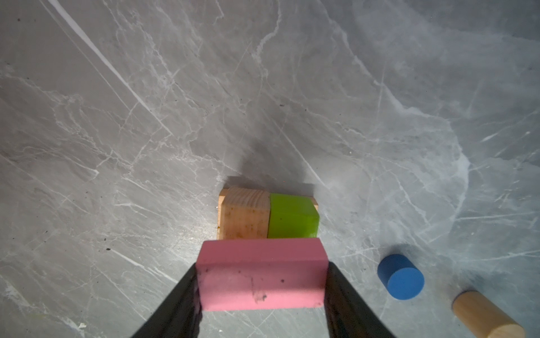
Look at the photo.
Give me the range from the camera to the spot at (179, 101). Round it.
~14cm
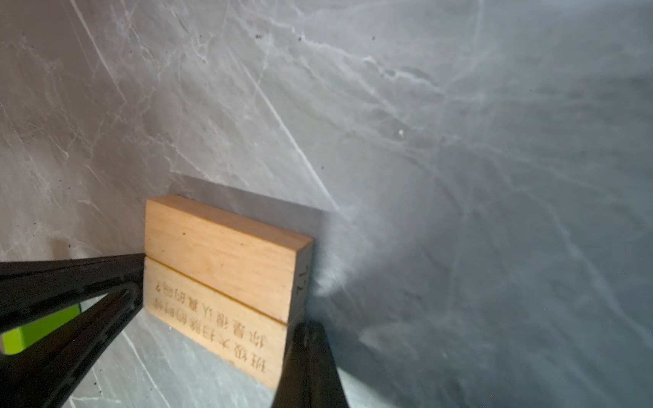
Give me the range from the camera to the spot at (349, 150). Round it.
~9cm
